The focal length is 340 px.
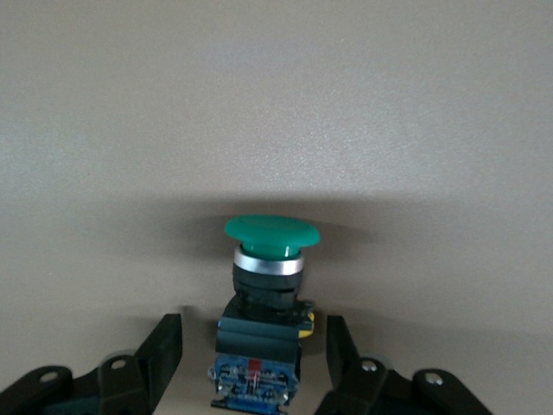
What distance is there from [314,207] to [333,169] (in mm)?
20

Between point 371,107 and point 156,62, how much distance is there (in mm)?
103

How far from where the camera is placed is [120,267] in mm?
168

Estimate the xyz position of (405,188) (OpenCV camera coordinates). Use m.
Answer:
(0.058, -0.009, 0.151)

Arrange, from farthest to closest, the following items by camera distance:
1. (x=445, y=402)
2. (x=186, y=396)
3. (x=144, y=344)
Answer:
(x=186, y=396)
(x=144, y=344)
(x=445, y=402)

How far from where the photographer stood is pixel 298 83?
15.3cm

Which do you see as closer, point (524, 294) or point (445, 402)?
point (445, 402)

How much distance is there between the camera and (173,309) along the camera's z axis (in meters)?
0.17

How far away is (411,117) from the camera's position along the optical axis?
14.9 centimetres

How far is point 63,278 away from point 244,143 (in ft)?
0.38

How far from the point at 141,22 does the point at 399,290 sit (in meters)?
0.18

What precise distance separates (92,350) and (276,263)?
0.380 feet

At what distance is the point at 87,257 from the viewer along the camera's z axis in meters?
0.17

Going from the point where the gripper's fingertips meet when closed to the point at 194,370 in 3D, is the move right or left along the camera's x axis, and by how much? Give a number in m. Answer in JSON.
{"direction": "left", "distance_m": 0.032}

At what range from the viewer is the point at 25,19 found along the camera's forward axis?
165mm

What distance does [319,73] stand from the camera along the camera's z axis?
152mm

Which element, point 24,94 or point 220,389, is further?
point 24,94

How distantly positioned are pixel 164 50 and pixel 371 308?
0.513 ft

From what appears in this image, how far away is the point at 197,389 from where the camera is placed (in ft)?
0.55

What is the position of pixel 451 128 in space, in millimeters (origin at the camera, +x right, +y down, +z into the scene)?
(77, -36, 148)

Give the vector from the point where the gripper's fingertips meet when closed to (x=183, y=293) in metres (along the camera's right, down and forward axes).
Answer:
(-0.036, -0.018, 0.002)

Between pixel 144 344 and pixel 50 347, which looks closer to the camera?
pixel 144 344

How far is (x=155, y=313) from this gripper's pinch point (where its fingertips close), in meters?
0.05

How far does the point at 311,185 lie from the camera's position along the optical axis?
6.12 inches

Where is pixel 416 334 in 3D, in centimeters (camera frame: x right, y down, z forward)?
(6.4, 5.8, 15.5)

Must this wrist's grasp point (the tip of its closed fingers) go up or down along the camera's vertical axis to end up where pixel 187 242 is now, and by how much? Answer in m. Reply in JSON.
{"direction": "up", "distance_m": 0.043}

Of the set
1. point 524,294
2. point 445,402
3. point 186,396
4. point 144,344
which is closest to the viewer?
point 445,402
